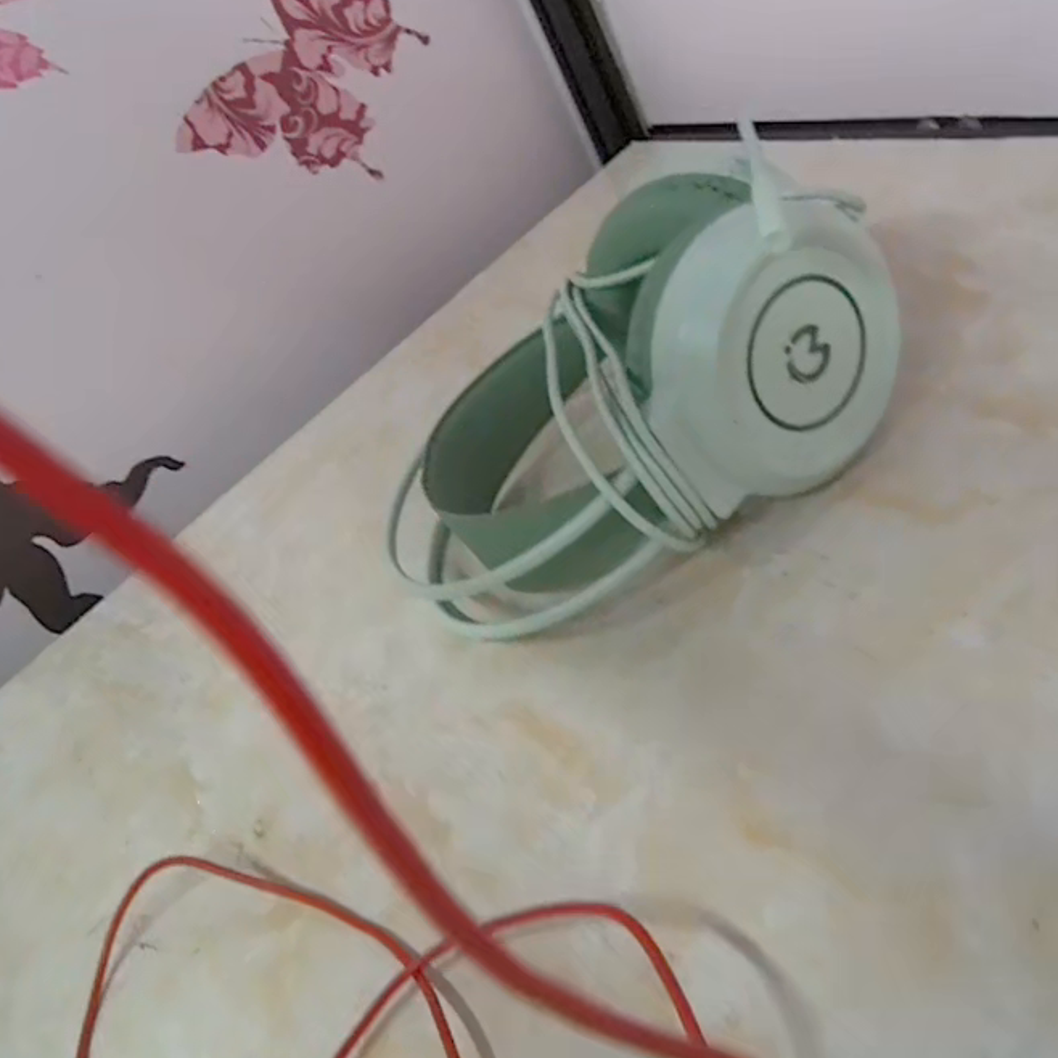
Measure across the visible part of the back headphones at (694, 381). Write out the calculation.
Physical size ≈ 21.3 cm
Edge pixels: (483, 637), (848, 196)
Apparent size = sqrt((848 - 483)^2 + (637 - 196)^2) = 572 px
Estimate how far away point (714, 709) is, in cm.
36.1
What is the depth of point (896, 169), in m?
0.554
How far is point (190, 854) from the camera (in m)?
0.449
